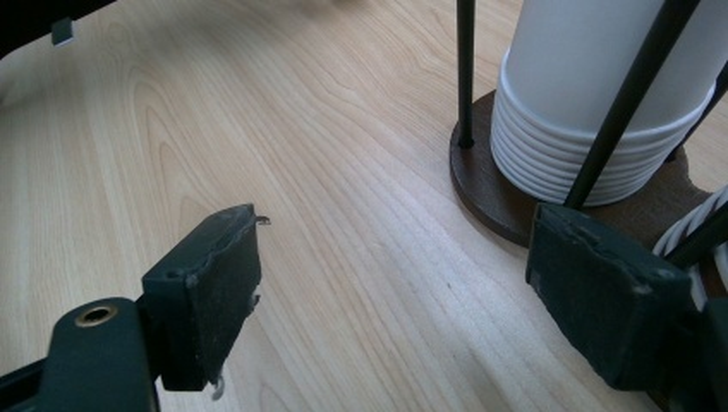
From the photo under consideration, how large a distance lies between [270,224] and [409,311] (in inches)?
3.62

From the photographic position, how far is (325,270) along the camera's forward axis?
190mm

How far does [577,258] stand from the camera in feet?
0.254

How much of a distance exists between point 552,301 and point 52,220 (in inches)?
11.70

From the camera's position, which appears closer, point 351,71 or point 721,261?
point 721,261

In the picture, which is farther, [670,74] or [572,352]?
[572,352]

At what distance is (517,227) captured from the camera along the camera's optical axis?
171 millimetres

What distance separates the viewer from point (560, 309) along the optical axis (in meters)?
0.084

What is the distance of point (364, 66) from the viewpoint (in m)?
0.269

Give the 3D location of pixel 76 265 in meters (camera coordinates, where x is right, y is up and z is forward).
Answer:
(-0.172, -0.036, 0.222)

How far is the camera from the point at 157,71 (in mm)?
317

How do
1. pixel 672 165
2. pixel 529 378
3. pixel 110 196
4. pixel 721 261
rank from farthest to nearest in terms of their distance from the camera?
pixel 110 196 > pixel 672 165 > pixel 529 378 > pixel 721 261

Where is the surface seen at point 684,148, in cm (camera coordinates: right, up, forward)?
(16.3, 2.9, 18.8)

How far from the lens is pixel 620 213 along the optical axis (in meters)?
0.164

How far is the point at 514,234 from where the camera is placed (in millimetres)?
172

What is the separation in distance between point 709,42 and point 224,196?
225 millimetres

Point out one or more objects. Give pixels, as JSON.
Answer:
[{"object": "wire holder", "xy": [485, 182]}]

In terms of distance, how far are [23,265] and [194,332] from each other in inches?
9.70
